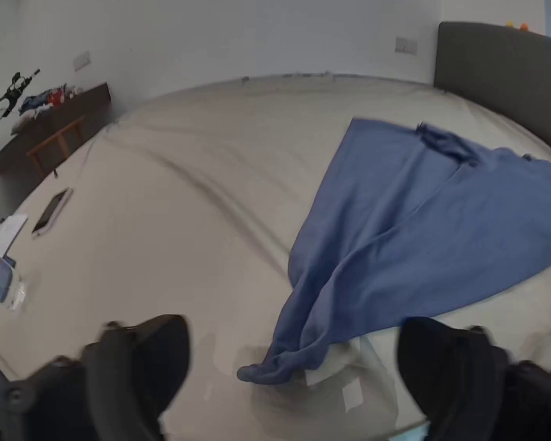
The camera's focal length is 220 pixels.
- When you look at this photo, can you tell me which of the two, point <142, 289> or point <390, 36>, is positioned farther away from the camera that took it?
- point <390, 36>
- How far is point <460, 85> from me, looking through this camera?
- 33.3 in
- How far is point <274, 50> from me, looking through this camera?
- 40.9 in
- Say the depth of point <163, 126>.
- 21.7 in
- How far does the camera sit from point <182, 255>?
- 8.3 in
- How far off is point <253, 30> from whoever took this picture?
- 37.3 in
